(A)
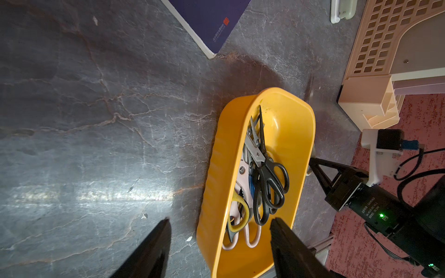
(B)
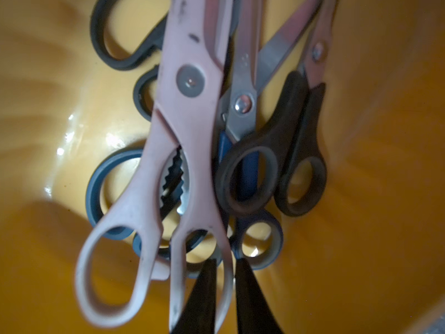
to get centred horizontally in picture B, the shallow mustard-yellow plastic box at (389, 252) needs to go left.
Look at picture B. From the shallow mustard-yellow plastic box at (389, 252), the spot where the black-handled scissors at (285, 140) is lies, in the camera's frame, 3.6 cm to the left, 4.2 cm up and 1.5 cm forward.
